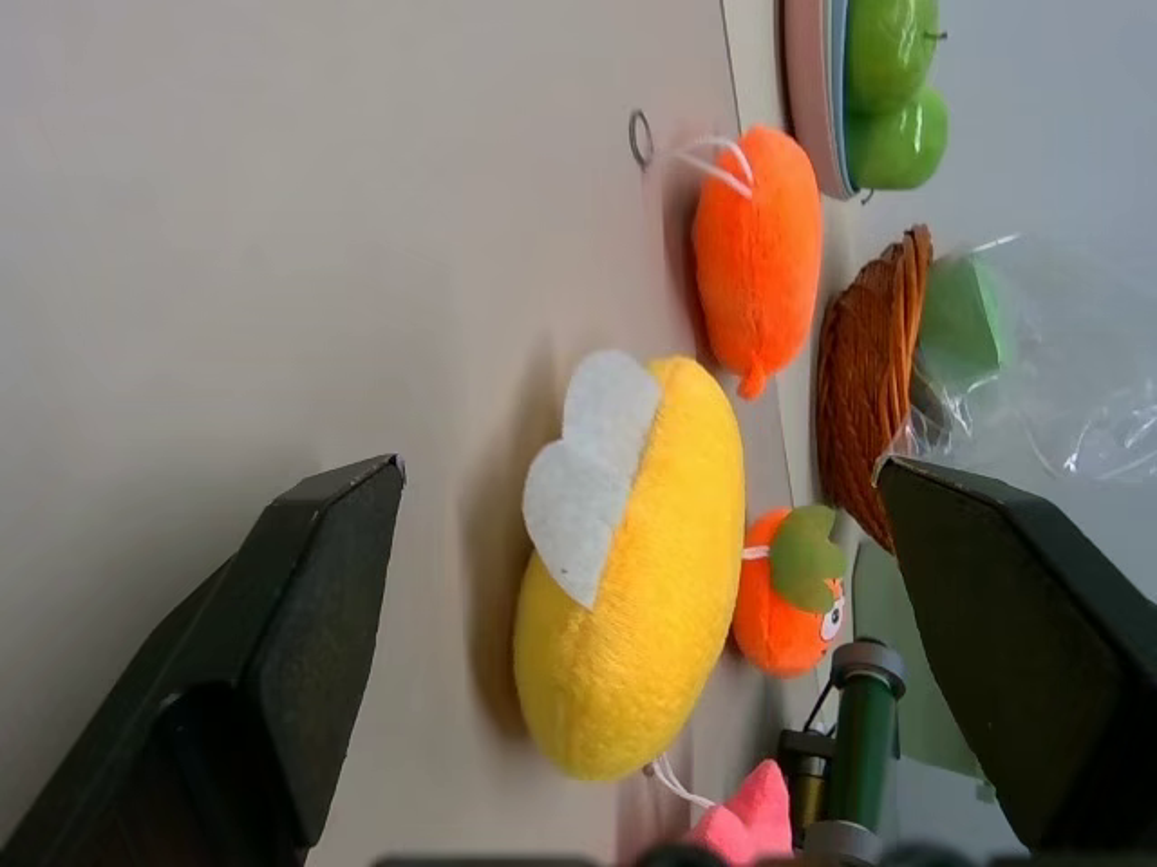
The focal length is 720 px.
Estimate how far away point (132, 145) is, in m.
0.080
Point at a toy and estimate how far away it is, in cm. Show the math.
Pixel: (633, 501)
Endpoints: (615, 778), (642, 367)
Size in pixels = √((642 − 615)² + (778 − 367)²) = 412 px
Physical size ≈ 8.8 cm
Depth = focal length × physical size / size in pixels = 720 × 8.8 / 412 = 15.4 cm
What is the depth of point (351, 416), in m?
0.109
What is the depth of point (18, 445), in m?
0.070
